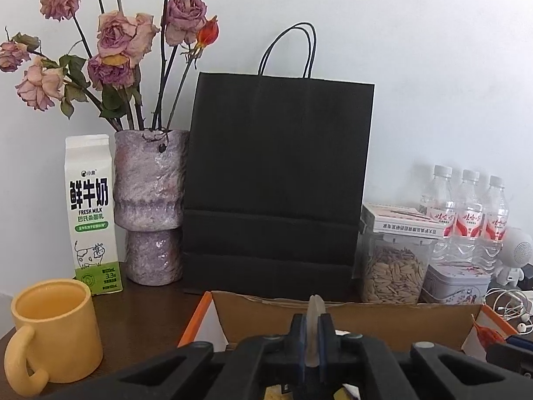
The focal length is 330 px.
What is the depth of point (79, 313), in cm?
24.7
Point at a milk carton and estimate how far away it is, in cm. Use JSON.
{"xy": [91, 216], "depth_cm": 38.3}
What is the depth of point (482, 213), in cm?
55.7
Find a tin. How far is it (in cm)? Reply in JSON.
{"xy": [457, 288], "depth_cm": 48.5}
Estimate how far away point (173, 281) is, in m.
0.497
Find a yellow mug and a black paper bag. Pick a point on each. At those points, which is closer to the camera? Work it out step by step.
Yellow mug: at (54, 336), depth ≈ 22.1 cm
Black paper bag: at (277, 194), depth ≈ 45.2 cm
Compare the depths: 22.1 < 45.2
Closer to the camera: yellow mug
